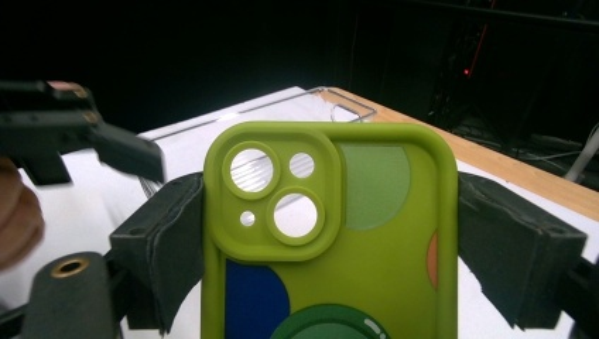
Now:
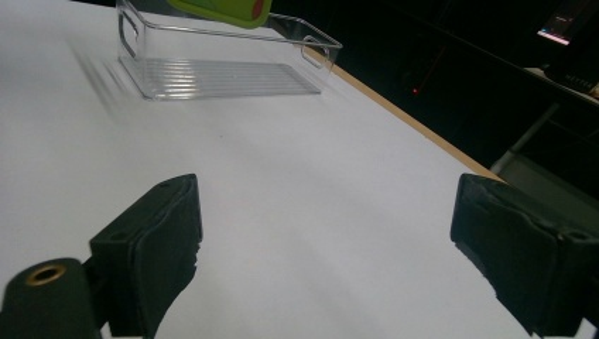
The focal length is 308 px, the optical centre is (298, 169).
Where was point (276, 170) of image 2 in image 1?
hidden
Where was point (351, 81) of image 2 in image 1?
[395, 120]
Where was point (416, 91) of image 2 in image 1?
[467, 72]
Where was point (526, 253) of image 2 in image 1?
on the gripper
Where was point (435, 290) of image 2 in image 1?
out of view
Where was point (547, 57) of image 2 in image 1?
out of view
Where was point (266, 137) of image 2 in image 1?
hidden
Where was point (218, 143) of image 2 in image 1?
hidden
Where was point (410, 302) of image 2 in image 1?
out of view
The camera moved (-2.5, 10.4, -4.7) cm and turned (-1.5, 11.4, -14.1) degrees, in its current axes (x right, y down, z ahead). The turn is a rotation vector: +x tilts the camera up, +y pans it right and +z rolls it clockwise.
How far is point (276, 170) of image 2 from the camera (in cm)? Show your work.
Same point in image 1: hidden, so can't triangulate
Depth ≈ 28.1 cm
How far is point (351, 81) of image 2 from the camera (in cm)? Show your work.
Same point in image 1: (395, 120)
Lens distortion: small
Without the rotation = (395, 120) rotated by (1.5, -11.4, 14.1) degrees = (341, 131)
Shift in y = 131 − 81 = 50 px
Pixels from centre = 131 − 169 = -38 px
Depth = (focal length × move down − pixels from centre × move ahead) / shift = (308 × 10.4 − (-38) × (-4.7)) / 50 = (3203.2 − 178.6) / 50 = 3024.6 / 50 = 60.5 cm
